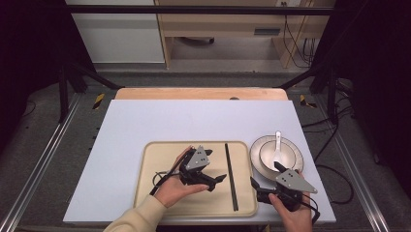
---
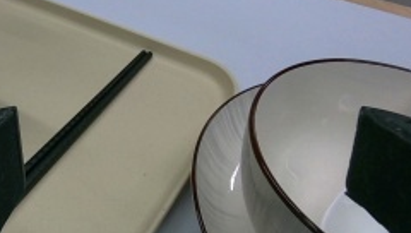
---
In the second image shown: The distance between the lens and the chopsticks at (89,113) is 218 mm.
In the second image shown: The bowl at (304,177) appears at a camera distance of 180 mm.
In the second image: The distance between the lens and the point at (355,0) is 480 mm.
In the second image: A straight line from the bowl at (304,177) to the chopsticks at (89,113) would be 123 mm long.
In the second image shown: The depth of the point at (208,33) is 325 mm.
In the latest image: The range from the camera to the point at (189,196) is 194 mm.
